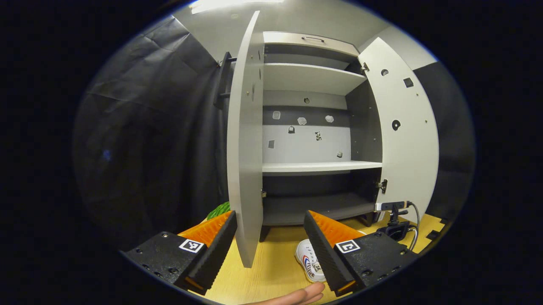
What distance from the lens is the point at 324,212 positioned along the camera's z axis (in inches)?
15.10

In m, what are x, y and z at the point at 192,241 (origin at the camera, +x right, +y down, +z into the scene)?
(-0.056, 0.071, 0.064)

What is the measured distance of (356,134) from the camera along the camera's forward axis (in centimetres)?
57.6

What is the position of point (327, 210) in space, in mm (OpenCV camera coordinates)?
(192, 222, 394)

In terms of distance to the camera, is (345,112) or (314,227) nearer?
(314,227)

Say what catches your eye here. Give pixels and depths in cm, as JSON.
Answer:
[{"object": "shoe cabinet", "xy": [309, 127], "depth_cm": 64.0}]

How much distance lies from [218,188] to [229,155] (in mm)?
902

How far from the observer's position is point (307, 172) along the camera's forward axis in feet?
1.985

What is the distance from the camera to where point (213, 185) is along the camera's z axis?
34.59 inches

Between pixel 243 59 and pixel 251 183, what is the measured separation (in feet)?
0.699

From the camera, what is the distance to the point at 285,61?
564 millimetres

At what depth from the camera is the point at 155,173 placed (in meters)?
0.421

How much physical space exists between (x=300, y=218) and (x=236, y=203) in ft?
1.008

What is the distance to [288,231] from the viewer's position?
440mm

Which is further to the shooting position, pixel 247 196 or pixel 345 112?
pixel 345 112

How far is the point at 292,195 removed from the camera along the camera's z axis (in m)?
0.595

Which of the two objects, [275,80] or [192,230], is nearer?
[192,230]

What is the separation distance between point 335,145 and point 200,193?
870 millimetres
